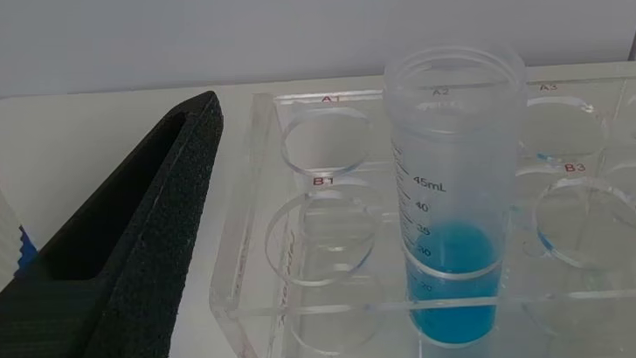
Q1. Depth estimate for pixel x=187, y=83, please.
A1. The image puts pixel x=187, y=83 at a depth of 33.4 cm.

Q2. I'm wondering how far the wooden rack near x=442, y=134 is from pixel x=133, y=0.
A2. I don't see the wooden rack anywhere in the frame.

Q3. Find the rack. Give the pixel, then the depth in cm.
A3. x=254, y=329, 21.3 cm

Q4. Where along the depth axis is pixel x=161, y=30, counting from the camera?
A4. The camera is separated from pixel x=161, y=30 by 30.7 cm.

